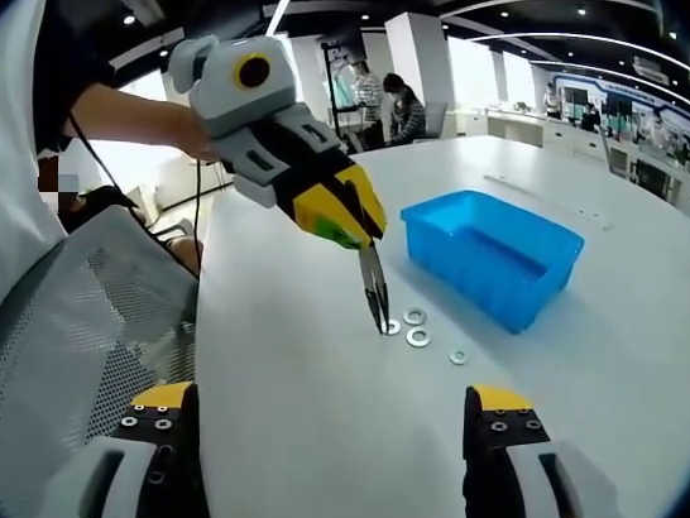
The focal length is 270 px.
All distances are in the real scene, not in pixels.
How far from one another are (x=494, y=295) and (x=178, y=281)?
1.154ft

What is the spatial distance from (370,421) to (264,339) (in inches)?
4.66

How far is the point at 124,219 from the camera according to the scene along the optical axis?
23.9cm

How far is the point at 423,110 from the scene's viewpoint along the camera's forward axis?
6.309 feet

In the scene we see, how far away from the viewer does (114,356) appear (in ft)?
0.512

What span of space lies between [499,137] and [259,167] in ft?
10.698

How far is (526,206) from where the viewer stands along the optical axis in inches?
14.42

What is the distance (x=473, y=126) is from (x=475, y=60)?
2547 millimetres

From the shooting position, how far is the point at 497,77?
376.7 centimetres

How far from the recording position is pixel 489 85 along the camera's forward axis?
3841 millimetres

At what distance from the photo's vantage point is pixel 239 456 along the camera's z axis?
0.413 feet

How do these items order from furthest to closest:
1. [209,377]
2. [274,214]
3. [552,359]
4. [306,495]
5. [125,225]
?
[274,214], [125,225], [209,377], [552,359], [306,495]

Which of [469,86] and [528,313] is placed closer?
[528,313]

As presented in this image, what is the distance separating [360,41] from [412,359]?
1.976m

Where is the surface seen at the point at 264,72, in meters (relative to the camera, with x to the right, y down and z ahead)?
(-0.050, -0.122, 0.137)

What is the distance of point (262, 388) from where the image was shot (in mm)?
174

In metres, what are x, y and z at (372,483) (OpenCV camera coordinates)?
(0.017, 0.123, 0.108)

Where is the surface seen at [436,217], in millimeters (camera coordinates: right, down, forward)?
(105, -48, 292)

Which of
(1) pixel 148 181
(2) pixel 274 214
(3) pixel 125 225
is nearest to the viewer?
(3) pixel 125 225

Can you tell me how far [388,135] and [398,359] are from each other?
7.847 feet

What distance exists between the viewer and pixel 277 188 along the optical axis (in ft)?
0.499

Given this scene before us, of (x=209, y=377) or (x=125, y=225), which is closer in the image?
(x=209, y=377)

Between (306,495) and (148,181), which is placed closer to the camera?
(306,495)
